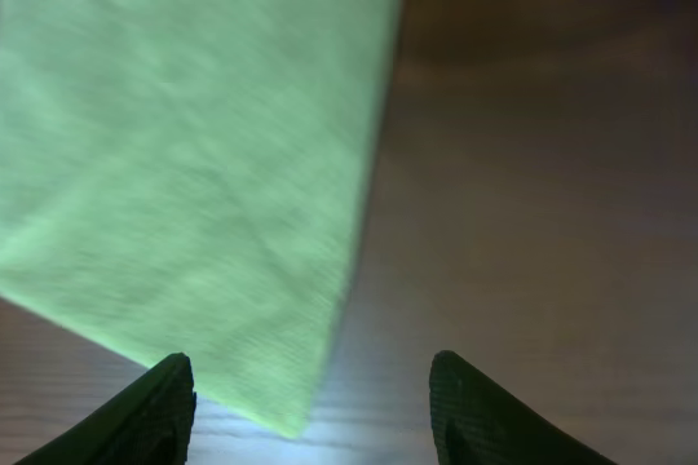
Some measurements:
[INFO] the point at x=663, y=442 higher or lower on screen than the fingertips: lower
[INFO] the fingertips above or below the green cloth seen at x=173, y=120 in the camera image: below
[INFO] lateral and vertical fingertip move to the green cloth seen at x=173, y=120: 2.7 inches to the left / 1.3 inches up
